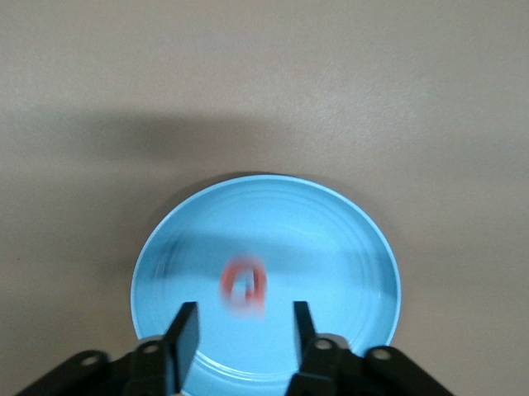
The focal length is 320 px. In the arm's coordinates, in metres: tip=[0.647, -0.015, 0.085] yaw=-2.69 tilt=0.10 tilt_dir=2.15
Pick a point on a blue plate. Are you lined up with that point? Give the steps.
Blue plate: at (326, 256)
Spot straight below the gripper: (249, 254)
Error right in the picture ≈ 0.059 m
Error up in the picture ≈ -0.002 m
Picture right, in the arm's axes = (cos(yaw), sin(yaw)) = (cos(-2.69), sin(-2.69)) = (-0.900, -0.436)
Picture up, in the arm's axes = (-sin(yaw), cos(yaw)) = (0.436, -0.900)
Move = error right × picture right + error up × picture up = 0.059 × (-0.900, -0.436) + (-0.002) × (0.436, -0.900) = (-0.054, -0.024) m
Target = tip + move = (0.647, -0.015) + (-0.054, -0.024) = (0.593, -0.039) m
Length of the move = √((-0.054)² + (-0.024)²) = 0.059 m
Lined up (within 0.02 m)? 0.059 ≥ 0.02, so no
